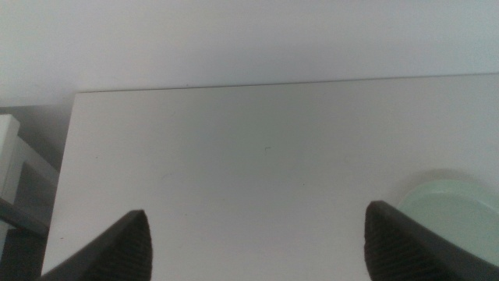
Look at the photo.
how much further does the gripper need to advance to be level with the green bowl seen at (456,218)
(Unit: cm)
28.6 cm
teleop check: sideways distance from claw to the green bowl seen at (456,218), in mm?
264 mm right
